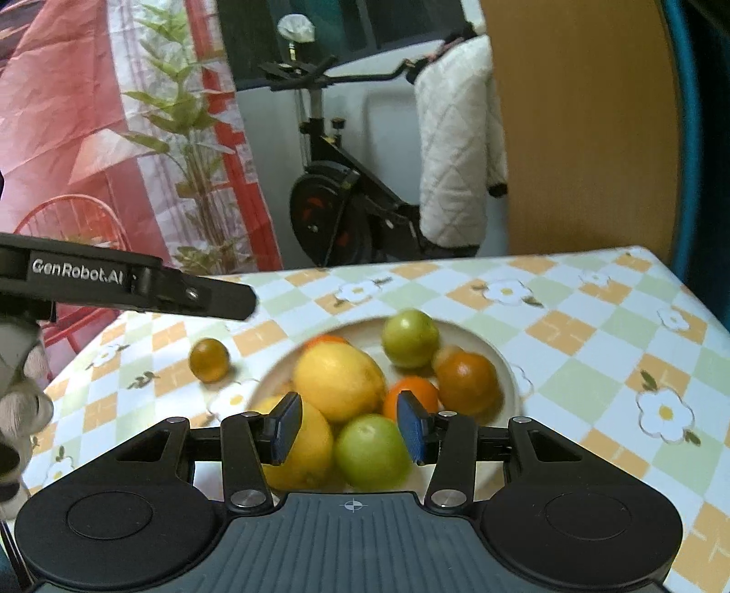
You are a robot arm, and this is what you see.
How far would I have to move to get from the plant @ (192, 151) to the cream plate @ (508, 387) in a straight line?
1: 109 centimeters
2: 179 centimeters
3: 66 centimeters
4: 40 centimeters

1

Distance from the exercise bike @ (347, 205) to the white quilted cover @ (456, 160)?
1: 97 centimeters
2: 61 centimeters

2

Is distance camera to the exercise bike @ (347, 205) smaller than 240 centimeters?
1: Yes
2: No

1

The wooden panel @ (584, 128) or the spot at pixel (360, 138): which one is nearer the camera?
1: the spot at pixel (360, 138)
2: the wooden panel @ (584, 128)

2

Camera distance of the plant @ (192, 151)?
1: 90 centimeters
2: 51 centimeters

1

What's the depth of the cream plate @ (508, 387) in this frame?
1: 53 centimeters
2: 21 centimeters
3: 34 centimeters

2

